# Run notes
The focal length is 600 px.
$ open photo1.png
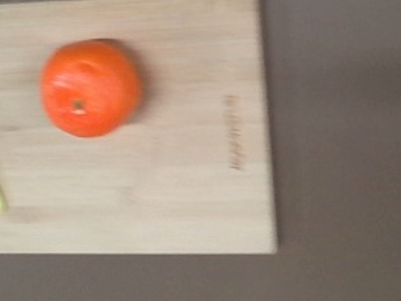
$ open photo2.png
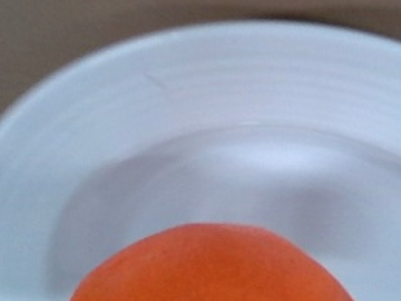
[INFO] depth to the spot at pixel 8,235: 0.211 m.
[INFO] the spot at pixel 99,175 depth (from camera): 0.197 m.
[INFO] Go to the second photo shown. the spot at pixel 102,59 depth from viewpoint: 0.171 m.
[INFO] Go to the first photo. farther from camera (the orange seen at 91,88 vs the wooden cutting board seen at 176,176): The wooden cutting board.
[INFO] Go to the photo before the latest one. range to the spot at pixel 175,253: 0.574 m.
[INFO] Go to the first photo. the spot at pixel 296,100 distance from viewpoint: 0.495 m.
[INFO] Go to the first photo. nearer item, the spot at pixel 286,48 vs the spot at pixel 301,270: The spot at pixel 286,48.
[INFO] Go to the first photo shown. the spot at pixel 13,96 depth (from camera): 0.527 m.
